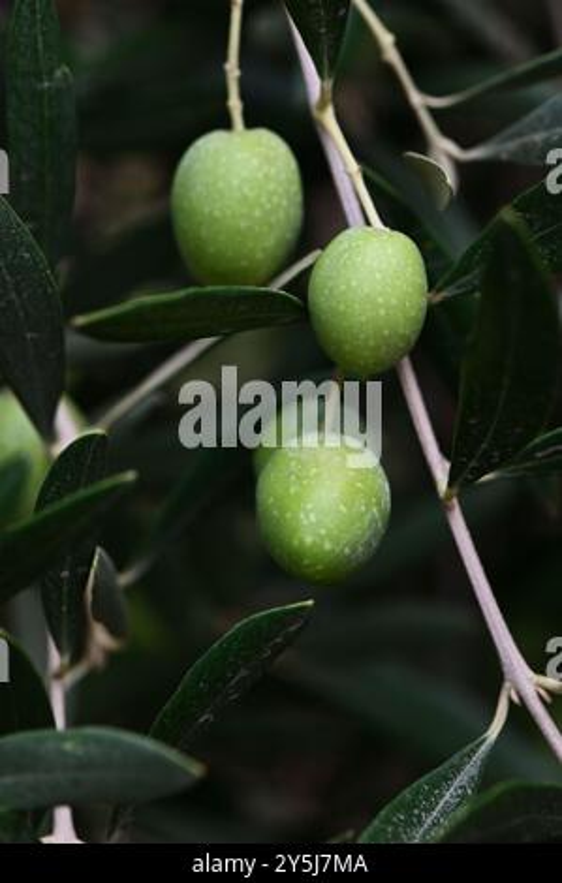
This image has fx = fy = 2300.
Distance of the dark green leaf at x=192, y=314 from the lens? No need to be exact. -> 33 centimeters
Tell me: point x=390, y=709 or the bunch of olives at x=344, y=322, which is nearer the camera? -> The bunch of olives at x=344, y=322
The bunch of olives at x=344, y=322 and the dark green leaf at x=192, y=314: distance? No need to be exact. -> 2 centimeters
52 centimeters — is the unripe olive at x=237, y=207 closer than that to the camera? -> Yes
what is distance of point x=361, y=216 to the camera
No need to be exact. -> 36 centimeters
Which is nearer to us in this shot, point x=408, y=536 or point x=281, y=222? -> Point x=281, y=222
